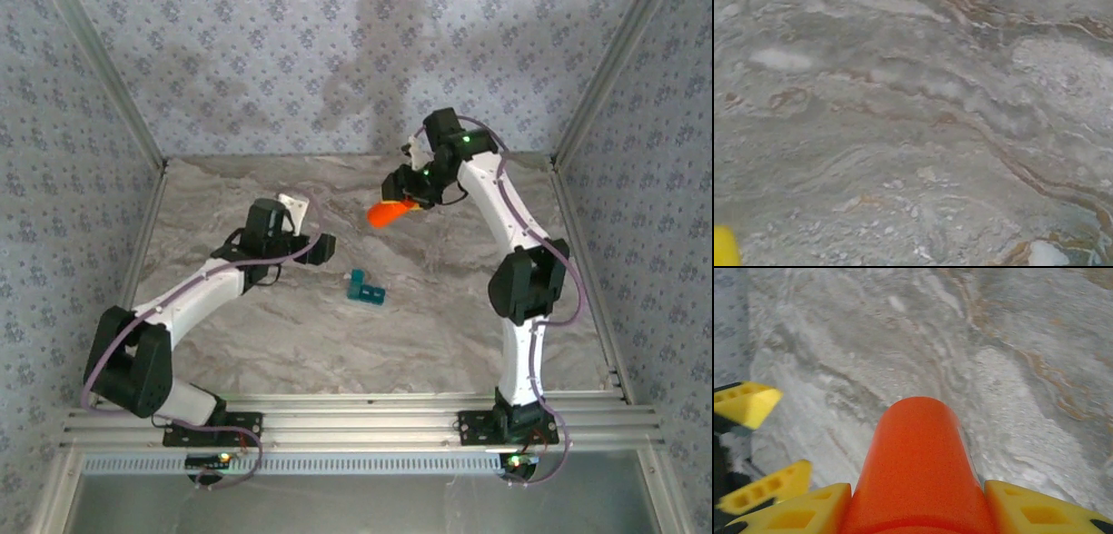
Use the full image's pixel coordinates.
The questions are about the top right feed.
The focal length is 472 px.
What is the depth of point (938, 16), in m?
0.297
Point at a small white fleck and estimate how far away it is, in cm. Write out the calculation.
Position in the image: (1047, 259)
Endpoints: (1028, 265), (1059, 248)
Apparent size = √((1059 − 1028)² + (265 − 248)²) = 35 px
Actual size ≈ 1.9 cm
Depth = focal length × actual size / apparent size = 472 × 1.9 / 35 = 25.6 cm
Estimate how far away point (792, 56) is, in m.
0.268
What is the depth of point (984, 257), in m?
0.240
